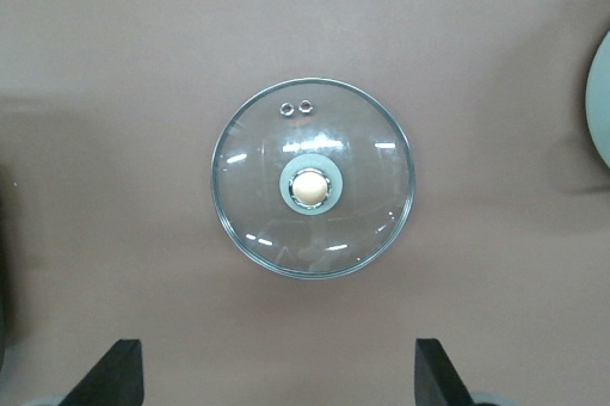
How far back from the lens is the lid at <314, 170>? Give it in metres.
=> About 0.497 metres.
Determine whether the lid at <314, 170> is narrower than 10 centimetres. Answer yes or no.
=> No.
